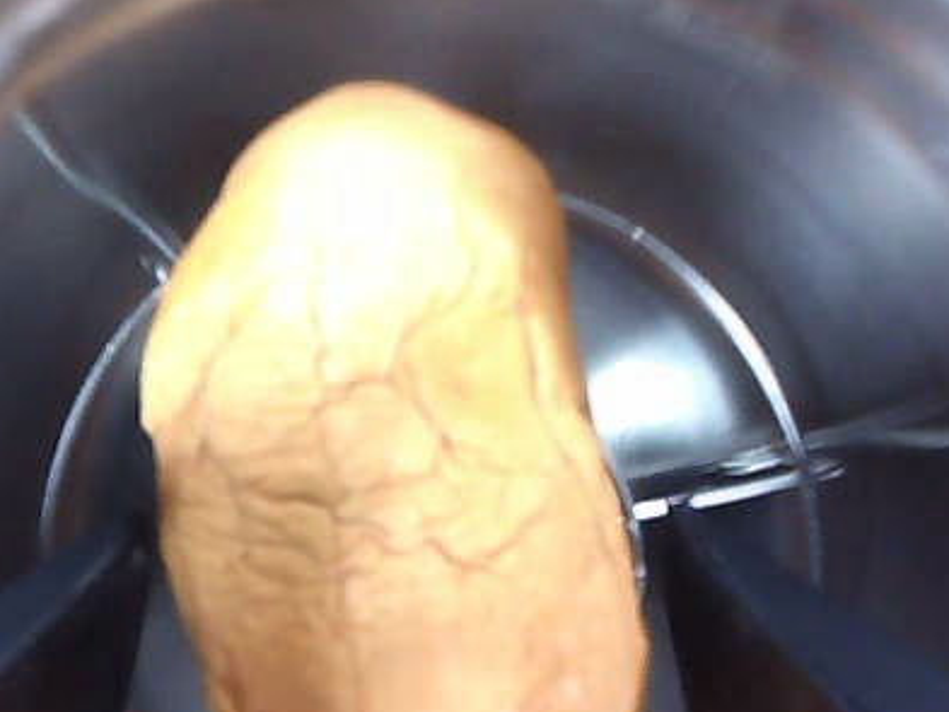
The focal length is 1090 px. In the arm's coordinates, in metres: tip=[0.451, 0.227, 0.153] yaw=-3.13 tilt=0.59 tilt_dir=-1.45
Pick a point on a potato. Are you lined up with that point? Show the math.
Potato: pixel (399, 476)
Going straight down, the gripper lands at: (411, 543)
Gap right in the image ~ 0.000 m
Gap up in the image ~ 0.006 m
Image right, in the arm's axes = (cos(yaw), sin(yaw)) = (cos(-3.13), sin(-3.13)) = (-1.000, -0.012)
Image up, in the arm's axes = (-sin(yaw), cos(yaw)) = (0.012, -1.000)
Move = gap right * image right + gap up * image up = 0.000 * (-1.000, -0.012) + 0.006 * (0.012, -1.000) = (0.000, -0.006) m
Goal = tip + move = (0.451, 0.227) + (0.000, -0.006) = (0.451, 0.221) m
Length of the move = sqrt(0.000**2 + (-0.006)**2) = 0.006 m
Lined up (within 0.02 m)? 0.006 < 0.02, so yes
